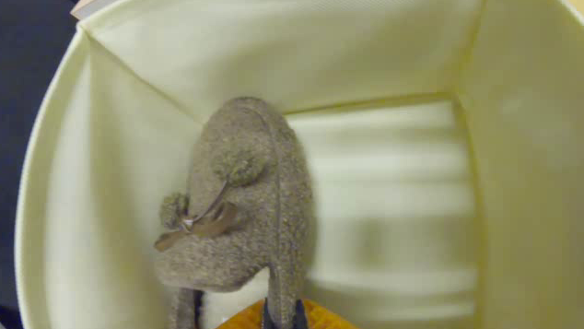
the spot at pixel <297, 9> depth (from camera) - 0.113 meters.
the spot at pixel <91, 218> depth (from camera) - 0.112 meters.
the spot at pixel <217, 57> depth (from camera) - 0.142 meters.
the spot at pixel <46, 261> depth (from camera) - 0.082 meters.
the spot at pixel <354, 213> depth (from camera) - 0.194 meters.
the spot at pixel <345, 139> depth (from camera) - 0.211 meters.
